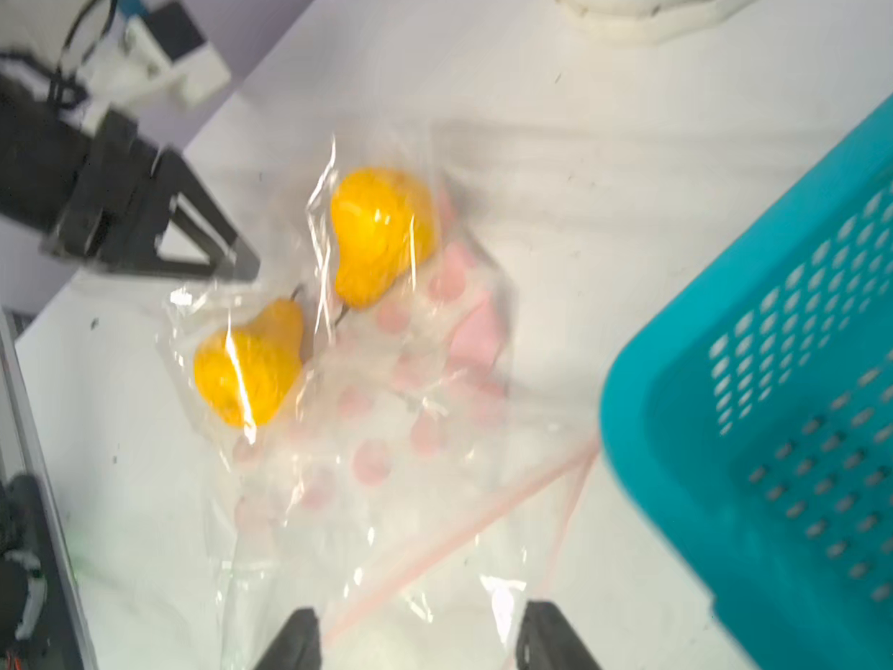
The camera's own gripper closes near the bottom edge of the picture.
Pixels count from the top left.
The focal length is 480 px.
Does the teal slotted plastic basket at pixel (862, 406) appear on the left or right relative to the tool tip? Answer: right
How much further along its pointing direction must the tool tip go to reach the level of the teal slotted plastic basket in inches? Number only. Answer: 4.6
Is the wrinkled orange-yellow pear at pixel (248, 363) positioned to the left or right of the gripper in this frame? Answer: left
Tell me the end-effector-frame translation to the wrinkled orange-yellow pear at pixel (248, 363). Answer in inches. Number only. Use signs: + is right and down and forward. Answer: -4.3, 2.0, 8.1
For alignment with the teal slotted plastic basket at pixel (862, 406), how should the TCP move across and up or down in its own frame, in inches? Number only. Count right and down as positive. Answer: 7.5, 0.9
